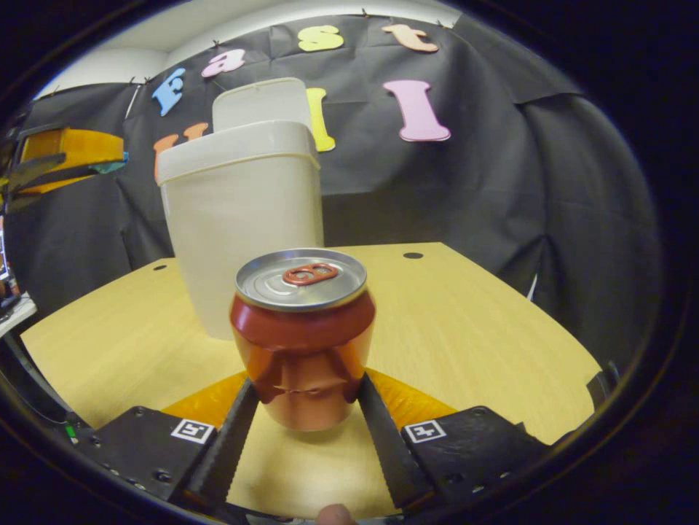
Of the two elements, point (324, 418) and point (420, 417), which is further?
point (324, 418)

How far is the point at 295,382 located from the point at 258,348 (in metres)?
0.025

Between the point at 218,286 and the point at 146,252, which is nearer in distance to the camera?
the point at 218,286

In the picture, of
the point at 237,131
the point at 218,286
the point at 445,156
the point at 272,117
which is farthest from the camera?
the point at 445,156

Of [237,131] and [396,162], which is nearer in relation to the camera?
[237,131]

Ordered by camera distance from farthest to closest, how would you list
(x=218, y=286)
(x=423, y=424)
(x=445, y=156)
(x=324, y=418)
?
1. (x=445, y=156)
2. (x=218, y=286)
3. (x=324, y=418)
4. (x=423, y=424)

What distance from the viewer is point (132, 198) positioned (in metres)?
0.725

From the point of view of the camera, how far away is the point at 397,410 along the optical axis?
0.087m

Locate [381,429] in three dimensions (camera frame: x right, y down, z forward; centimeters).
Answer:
(1.8, 8.2, 7.7)

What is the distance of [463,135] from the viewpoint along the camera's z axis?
23.13 inches

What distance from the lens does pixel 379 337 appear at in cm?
28.4

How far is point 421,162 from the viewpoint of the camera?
2.133ft

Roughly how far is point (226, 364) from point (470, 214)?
0.797 m

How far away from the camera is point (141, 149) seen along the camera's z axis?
66.1 centimetres

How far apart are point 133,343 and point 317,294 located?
0.384 meters

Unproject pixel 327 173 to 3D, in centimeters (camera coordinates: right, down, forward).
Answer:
(-6.2, -32.6, 69.7)

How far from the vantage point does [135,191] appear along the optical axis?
71.5 cm

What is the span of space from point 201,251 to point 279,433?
23.8cm

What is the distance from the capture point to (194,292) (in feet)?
0.828

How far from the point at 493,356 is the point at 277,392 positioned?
0.807 ft

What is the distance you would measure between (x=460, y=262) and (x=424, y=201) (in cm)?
26.2

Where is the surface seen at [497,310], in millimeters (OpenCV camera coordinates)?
(241, 82, 310)

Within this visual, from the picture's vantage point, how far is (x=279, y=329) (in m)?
0.075
